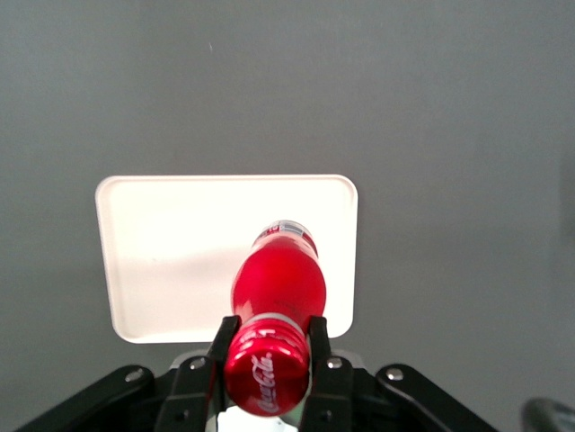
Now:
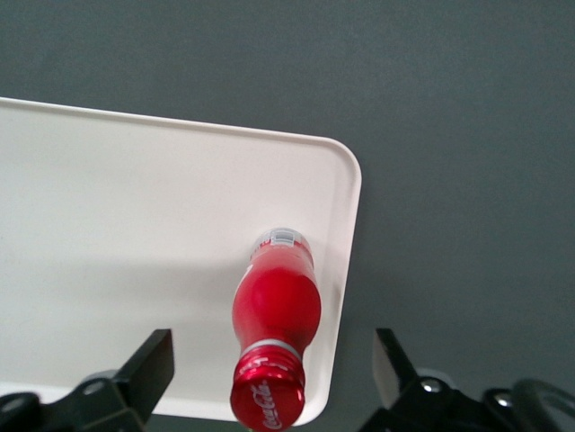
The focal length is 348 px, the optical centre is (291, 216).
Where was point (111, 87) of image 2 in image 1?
[212, 167]
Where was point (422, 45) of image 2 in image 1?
[379, 122]
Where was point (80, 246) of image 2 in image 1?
[203, 254]
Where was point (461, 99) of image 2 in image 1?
[403, 147]
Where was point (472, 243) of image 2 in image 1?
[419, 225]
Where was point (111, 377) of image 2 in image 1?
on the gripper
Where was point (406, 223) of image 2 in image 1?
[381, 219]
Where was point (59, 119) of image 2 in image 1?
[185, 187]
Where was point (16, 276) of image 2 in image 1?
[169, 276]
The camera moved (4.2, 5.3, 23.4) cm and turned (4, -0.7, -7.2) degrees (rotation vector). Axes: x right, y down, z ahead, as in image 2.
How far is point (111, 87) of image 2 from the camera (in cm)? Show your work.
Same point in image 1: (212, 167)
Lens distortion: small
With the camera's turn undone = (212, 167) rotated by (-4, 0.7, 7.2) degrees = (222, 182)
Disparity in x = 222 - 111 = 111 px
Pixels from centre = 222 - 291 = -69 px
Depth = (focal length × move right - pixels from centre × move ahead) / disparity = (348 × 4.2 - (-69) × 23.4) / 111 = (1461.6 - (-1614.6)) / 111 = 3076.2 / 111 = 27.7 cm
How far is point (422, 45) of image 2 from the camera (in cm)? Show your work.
Same point in image 1: (379, 122)
Lens distortion: small
With the camera's turn undone = (379, 122) rotated by (-4, 0.7, 7.2) degrees = (392, 159)
Disparity in y = 159 - 45 = 114 px
Pixels from centre = 159 - 216 = -57 px
Depth = (focal length × move down - pixels from centre × move ahead) / disparity = (348 × 5.3 - (-57) × 23.4) / 114 = (1844.4 - (-1333.8)) / 114 = 3178.2 / 114 = 27.9 cm
